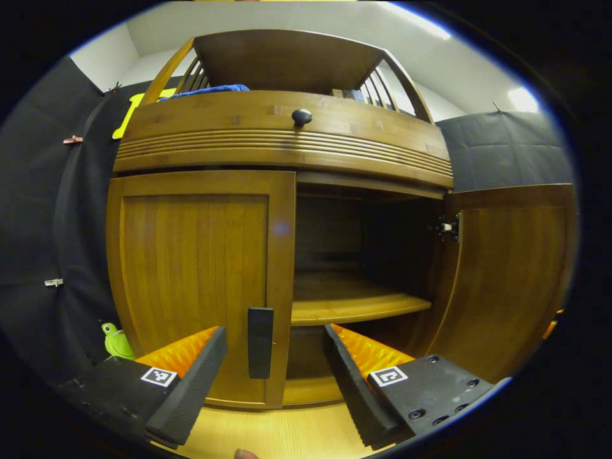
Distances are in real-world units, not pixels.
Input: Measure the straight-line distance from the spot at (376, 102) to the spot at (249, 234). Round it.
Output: 0.63 m
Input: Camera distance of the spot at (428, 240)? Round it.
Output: 0.35 m
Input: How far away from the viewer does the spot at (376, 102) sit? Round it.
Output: 0.52 m
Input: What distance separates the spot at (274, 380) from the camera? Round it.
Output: 0.26 m
